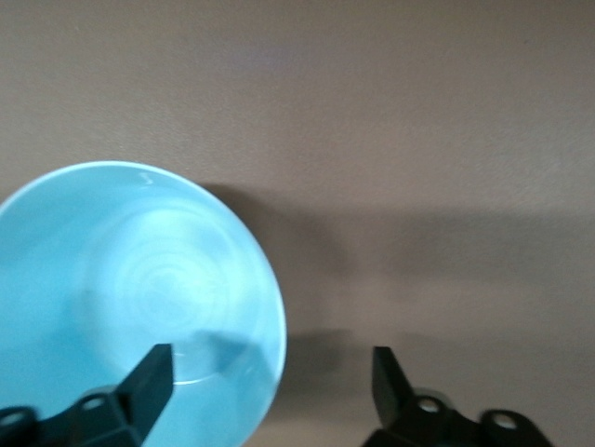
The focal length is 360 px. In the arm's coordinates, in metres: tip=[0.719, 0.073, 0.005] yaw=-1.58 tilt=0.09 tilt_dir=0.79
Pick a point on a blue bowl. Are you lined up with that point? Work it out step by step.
Blue bowl: pixel (125, 260)
Spot straight below the gripper: (276, 356)
Error right in the image ~ -0.068 m
Error up in the image ~ 0.044 m
Image right, in the arm's axes = (cos(yaw), sin(yaw)) = (cos(-1.58), sin(-1.58)) = (-0.009, -1.000)
Image up, in the arm's axes = (-sin(yaw), cos(yaw)) = (1.000, -0.009)
Move = error right * image right + error up * image up = -0.068 * (-0.009, -1.000) + 0.044 * (1.000, -0.009) = (0.045, 0.068) m
Goal = tip + move = (0.719, 0.073) + (0.045, 0.068) = (0.764, 0.141) m
Distance to move = sqrt(0.045**2 + 0.068**2) = 0.082 m
Lined up (within 0.02 m)? 0.082 >= 0.02, so no
